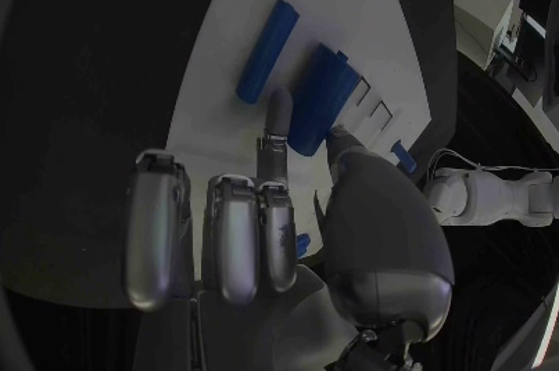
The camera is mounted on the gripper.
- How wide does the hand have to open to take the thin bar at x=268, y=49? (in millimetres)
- 14 mm wide.
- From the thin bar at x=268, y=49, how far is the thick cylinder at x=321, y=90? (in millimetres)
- roughly 39 mm
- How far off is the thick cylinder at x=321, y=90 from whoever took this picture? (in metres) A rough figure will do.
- It's roughly 0.11 m from the lens.
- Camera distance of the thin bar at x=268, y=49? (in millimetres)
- 93 mm or so.
